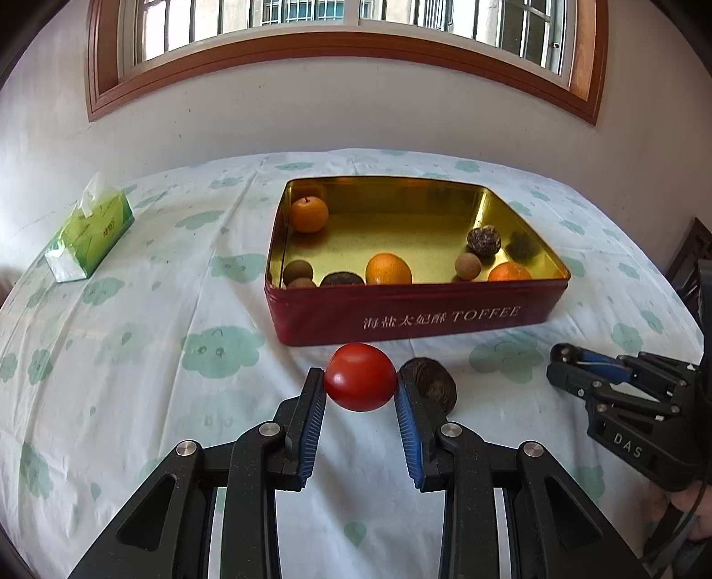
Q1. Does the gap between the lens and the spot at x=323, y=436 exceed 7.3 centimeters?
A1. Yes

